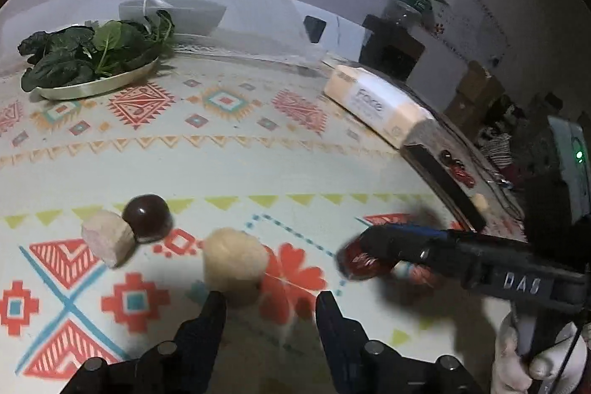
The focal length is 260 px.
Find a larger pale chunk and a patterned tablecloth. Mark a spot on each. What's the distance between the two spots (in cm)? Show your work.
Larger pale chunk: pixel (235, 260), depth ≈ 12.1 cm
Patterned tablecloth: pixel (230, 165), depth ≈ 19.4 cm
Gap in the image plane ≈ 6.6 cm
Depth gap = 19.4 - 12.1 = 7.3 cm
Total distance = sqrt(gap in the image plane^2 + depth gap^2) = sqrt(6.6^2 + 7.3^2) = 9.8 cm
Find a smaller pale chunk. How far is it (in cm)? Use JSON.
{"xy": [109, 237], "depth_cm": 10.6}
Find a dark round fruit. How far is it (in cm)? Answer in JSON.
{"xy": [147, 216], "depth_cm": 12.1}
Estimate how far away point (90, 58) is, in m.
0.18
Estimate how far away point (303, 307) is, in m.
0.14
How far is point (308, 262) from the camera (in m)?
0.16
